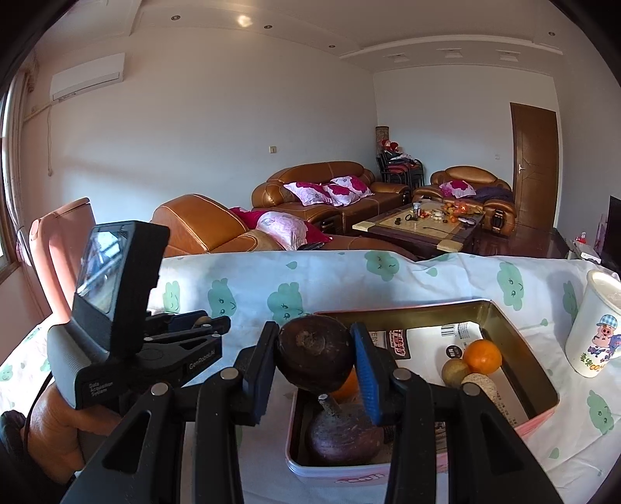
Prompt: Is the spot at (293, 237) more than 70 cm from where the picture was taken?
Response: yes

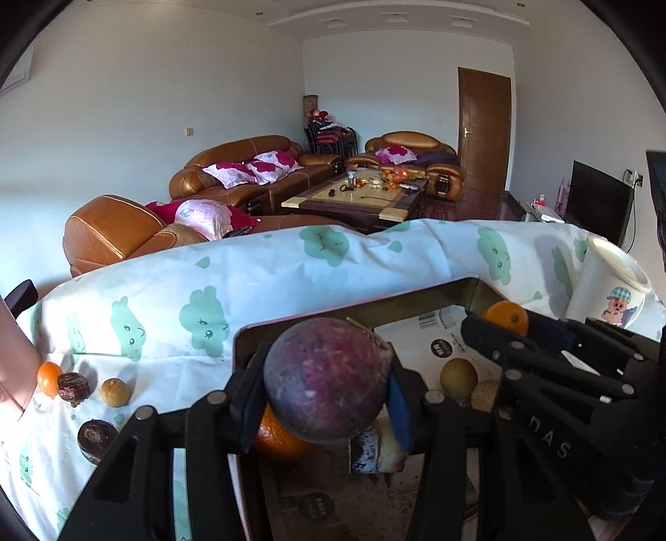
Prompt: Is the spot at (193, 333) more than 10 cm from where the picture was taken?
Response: yes

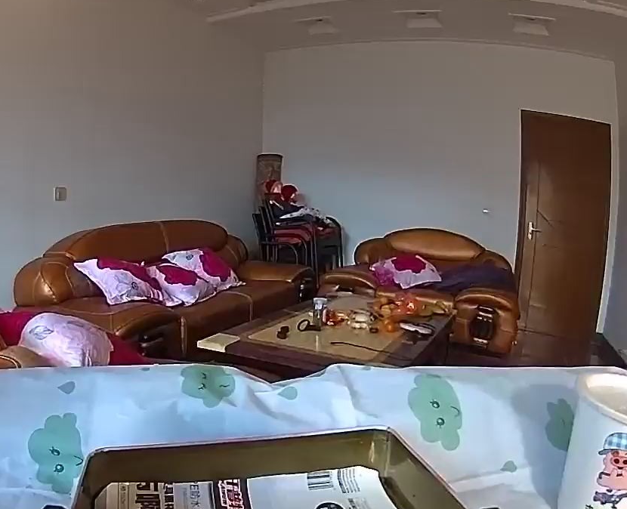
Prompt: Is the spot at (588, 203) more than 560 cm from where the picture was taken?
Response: no

